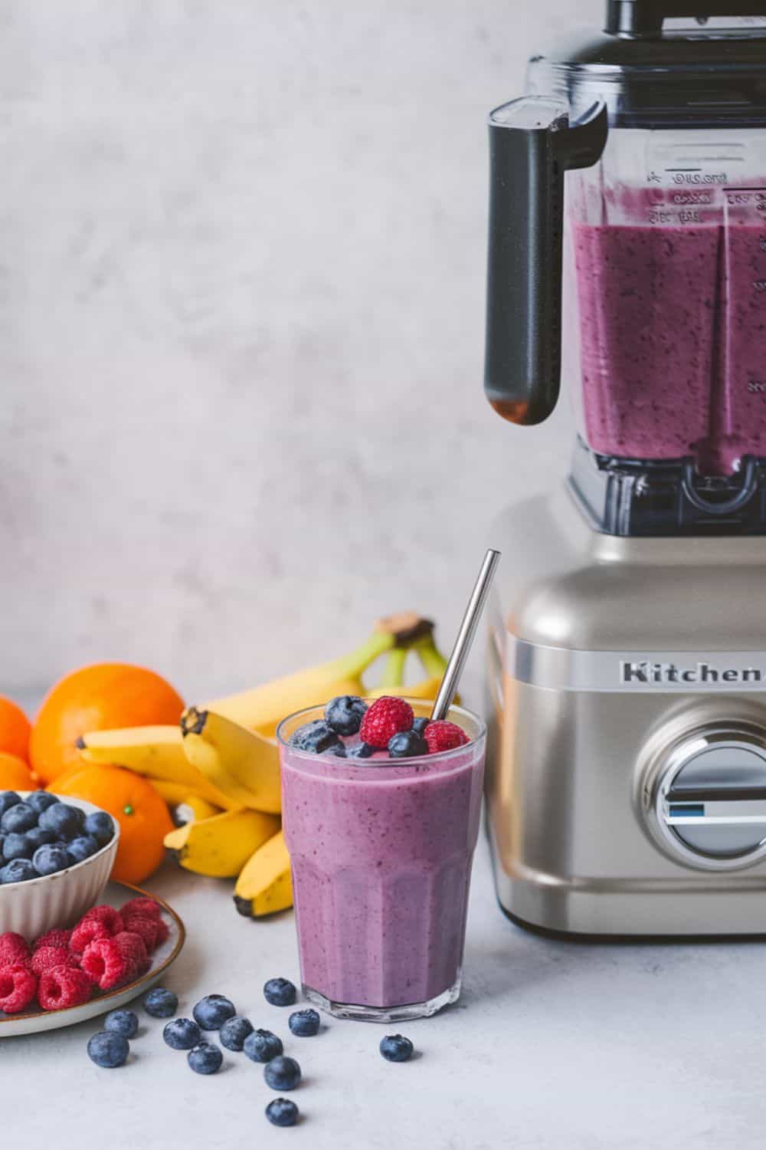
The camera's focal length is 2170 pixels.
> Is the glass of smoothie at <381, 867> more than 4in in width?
Nope.
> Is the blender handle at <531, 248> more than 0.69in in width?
Yep.
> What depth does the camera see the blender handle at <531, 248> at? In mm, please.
921mm.
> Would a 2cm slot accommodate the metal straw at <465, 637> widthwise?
Yep.
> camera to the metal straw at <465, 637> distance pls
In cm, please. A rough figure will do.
95cm.
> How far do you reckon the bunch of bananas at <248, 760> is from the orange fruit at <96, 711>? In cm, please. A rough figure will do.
13cm.
